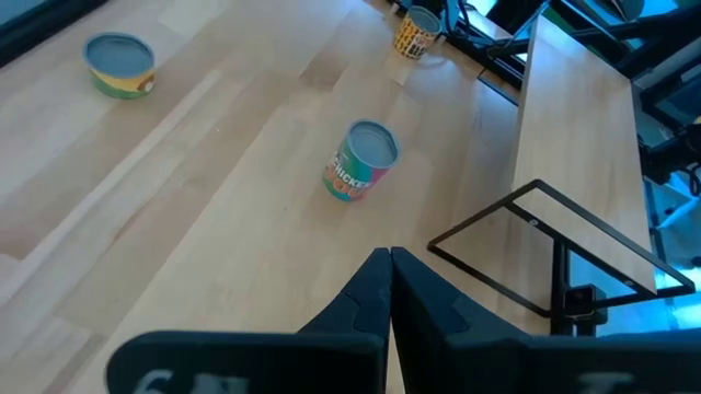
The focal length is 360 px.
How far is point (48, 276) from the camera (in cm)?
29.6
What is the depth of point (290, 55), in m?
0.518
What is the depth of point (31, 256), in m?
0.296
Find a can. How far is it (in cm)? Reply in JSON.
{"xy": [366, 157], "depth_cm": 38.8}
